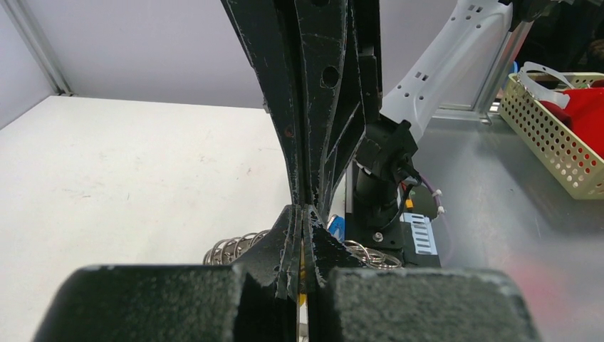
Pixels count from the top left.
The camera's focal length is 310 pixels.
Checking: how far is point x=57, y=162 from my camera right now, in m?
About 0.537 meters.
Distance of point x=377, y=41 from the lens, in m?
About 0.169 meters.
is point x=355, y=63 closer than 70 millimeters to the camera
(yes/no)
No.
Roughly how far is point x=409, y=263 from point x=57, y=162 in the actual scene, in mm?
About 604 millimeters.
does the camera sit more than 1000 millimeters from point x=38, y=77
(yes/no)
No.
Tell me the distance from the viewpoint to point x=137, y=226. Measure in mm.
About 446 millimeters.
